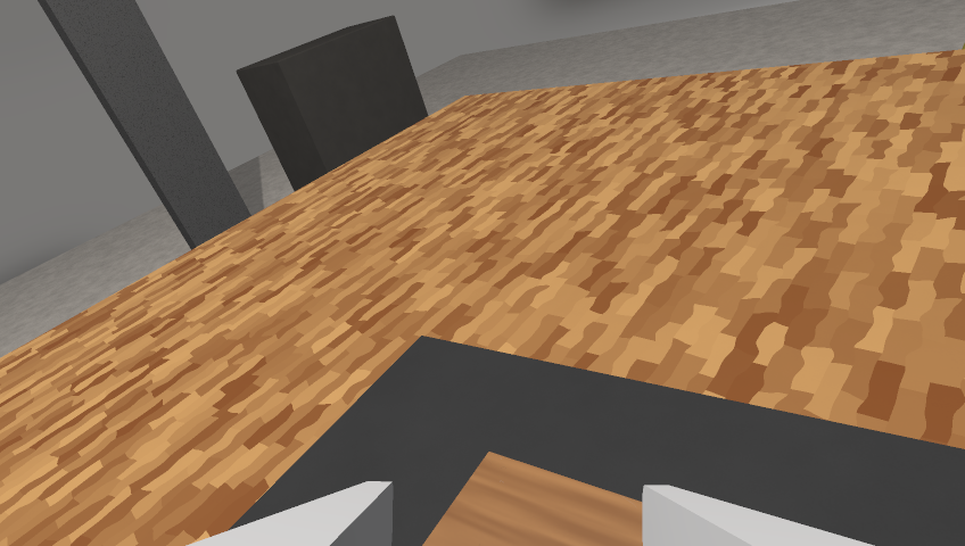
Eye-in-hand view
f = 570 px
Q1. From the jaws, how far left or right is the surface at 558,274? Report lengths in centimetres. Tell me briefly.
A1. Around 4.4 centimeters to the right.

Q2. Check the distance from my fingertips to the surface at 765,315. Report lengths in centimetres. Tell me briefly.
A2. The surface at 765,315 is 21.4 centimeters away.

Q3. Relative to my gripper, is the surface at 682,453 on the left or the right? Tell me briefly.
A3. Confirmed: right.

